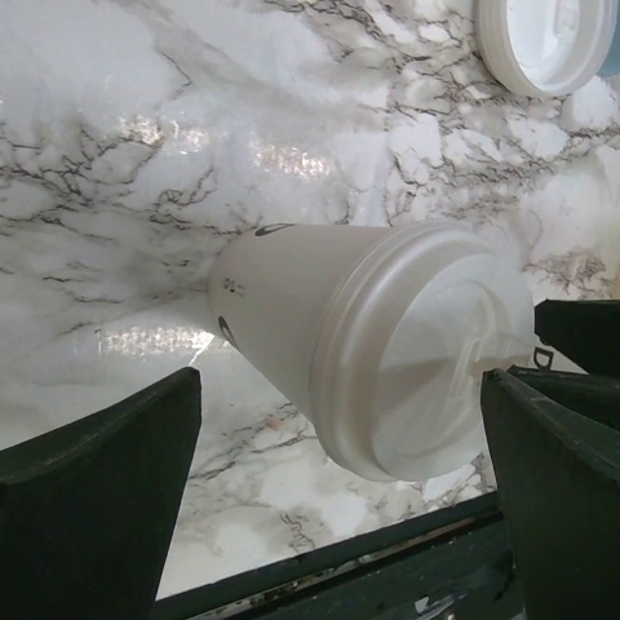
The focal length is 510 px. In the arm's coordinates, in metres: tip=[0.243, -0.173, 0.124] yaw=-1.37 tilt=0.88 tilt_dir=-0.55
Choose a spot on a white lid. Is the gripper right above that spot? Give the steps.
White lid: pixel (544, 48)
Going straight down, the gripper lands at: (340, 379)
Offset right in the image ~ 0.220 m
Offset up in the image ~ 0.133 m
Image right, in the arm's axes = (cos(yaw), sin(yaw)) = (cos(-1.37), sin(-1.37)) = (0.199, -0.980)
Image up, in the arm's axes = (-sin(yaw), cos(yaw)) = (0.980, 0.199)
Move = offset right * image right + offset up * image up = 0.220 * (0.199, -0.980) + 0.133 * (0.980, 0.199) = (0.174, -0.189) m
New position = tip + move = (0.243, -0.173) + (0.174, -0.189) = (0.417, -0.362) m
Length of the move = sqrt(0.174**2 + (-0.189)**2) = 0.257 m
Lined up (within 0.02 m)? 0.257 >= 0.02, so no
